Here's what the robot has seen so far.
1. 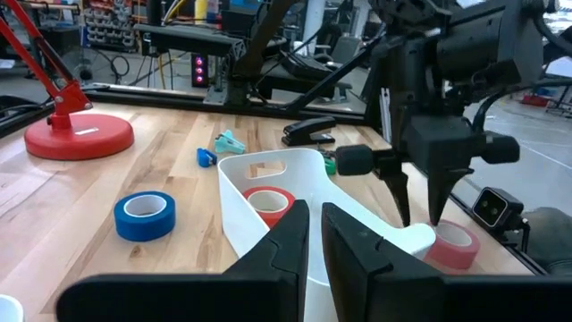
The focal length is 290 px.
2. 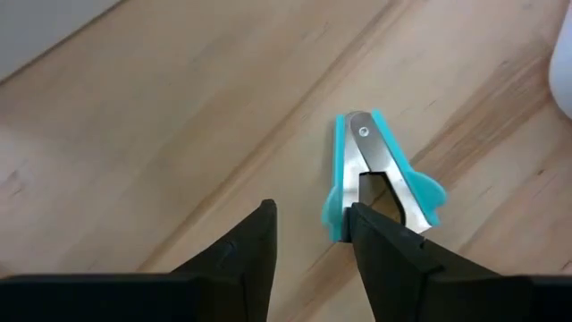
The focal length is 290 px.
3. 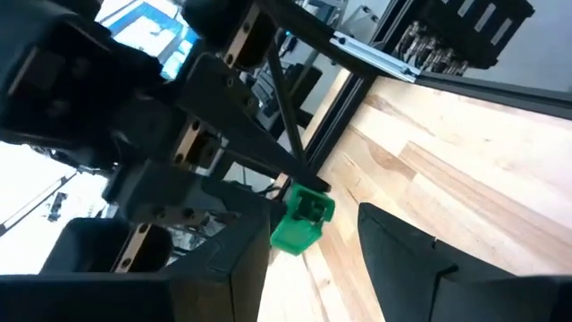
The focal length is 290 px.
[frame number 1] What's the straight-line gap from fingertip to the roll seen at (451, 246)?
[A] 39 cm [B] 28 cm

B

